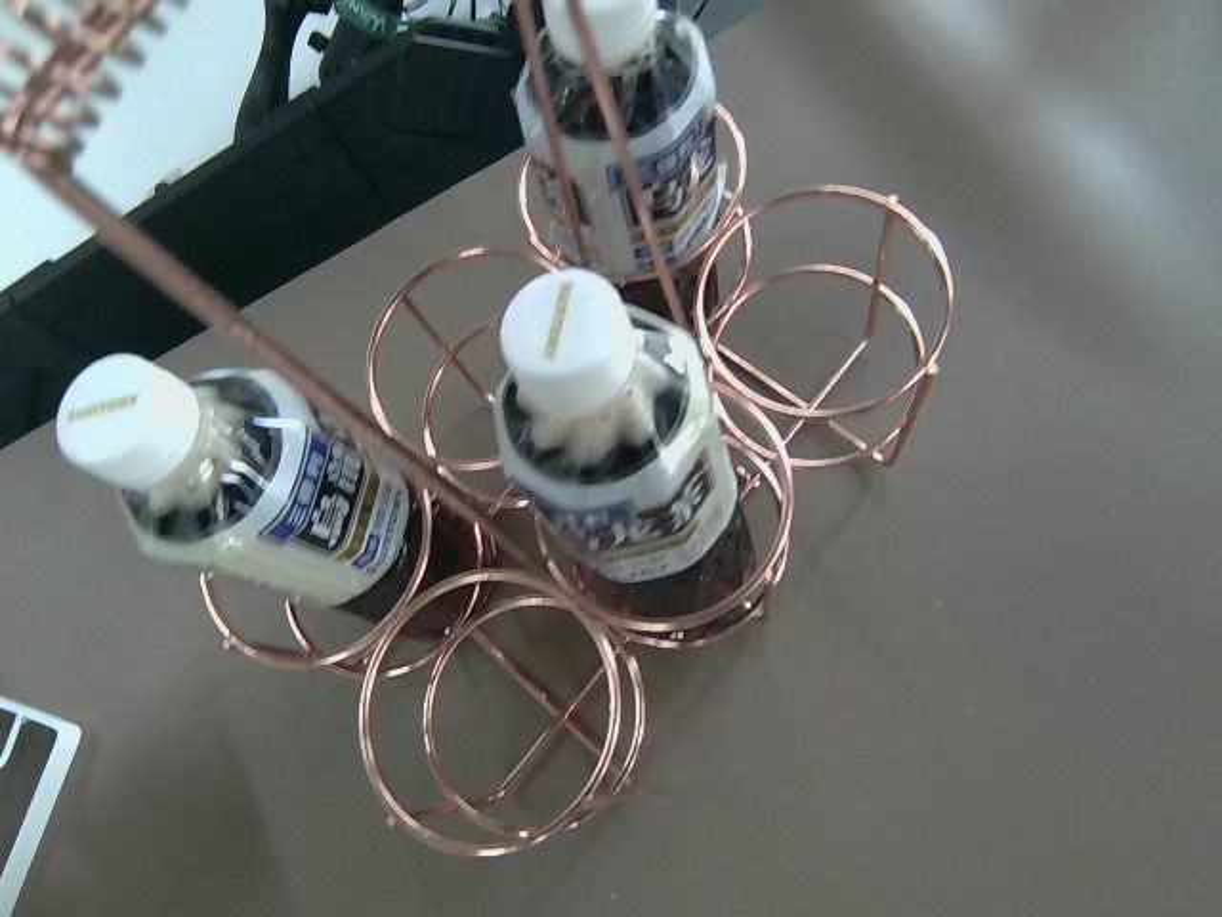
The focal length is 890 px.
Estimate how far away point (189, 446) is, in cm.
26.0
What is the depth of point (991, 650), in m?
0.406
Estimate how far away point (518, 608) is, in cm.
44.0
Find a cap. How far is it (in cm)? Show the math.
Location: (128, 415)
Edges: (66, 390), (188, 451)
Size in the image = √((188 − 66)² + (451 − 390)²) = 136 px
Actual size ≈ 3.9 cm
Distance from the camera = focal length × actual size ÷ size in the image = 890 × 3.9 ÷ 136 = 25.5 cm
